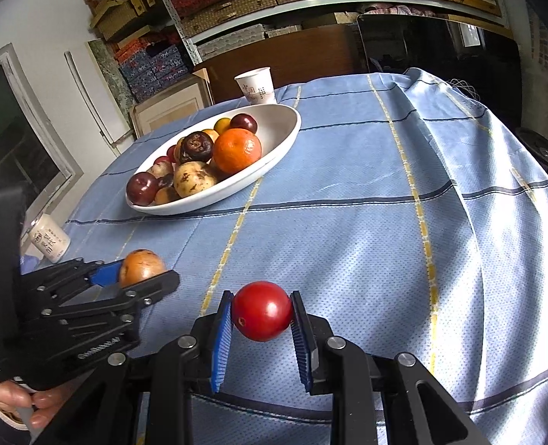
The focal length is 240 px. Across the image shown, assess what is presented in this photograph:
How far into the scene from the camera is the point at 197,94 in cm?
117.6

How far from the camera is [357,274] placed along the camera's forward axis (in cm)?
14.8

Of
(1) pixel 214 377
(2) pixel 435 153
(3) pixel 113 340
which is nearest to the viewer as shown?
(1) pixel 214 377

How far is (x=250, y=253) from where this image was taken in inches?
7.42

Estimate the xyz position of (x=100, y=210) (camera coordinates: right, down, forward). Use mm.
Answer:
(-337, -30, 371)

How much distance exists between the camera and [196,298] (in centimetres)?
17.1

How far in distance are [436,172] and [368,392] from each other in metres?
0.200

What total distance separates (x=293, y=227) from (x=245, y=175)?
6.5 cm

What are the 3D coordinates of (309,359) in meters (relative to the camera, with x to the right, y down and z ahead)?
(0.013, 0.047, 0.072)

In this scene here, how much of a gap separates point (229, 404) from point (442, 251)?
0.166 meters

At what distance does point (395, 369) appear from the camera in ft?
0.204

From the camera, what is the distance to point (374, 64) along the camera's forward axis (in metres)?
0.870

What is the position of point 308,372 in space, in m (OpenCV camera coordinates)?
(0.012, 0.050, 0.068)

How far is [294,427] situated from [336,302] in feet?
0.264

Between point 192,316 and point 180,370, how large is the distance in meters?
0.108

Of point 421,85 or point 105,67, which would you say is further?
point 105,67

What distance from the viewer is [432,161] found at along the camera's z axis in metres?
0.189

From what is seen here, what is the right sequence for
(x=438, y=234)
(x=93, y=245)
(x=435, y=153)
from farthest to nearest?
(x=93, y=245) → (x=435, y=153) → (x=438, y=234)

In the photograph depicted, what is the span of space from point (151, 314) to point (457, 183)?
0.972ft

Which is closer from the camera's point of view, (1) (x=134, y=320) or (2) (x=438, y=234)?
(1) (x=134, y=320)

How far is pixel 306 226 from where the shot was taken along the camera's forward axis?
0.626 ft

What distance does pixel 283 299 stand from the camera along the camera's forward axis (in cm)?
10.6

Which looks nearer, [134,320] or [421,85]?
[134,320]
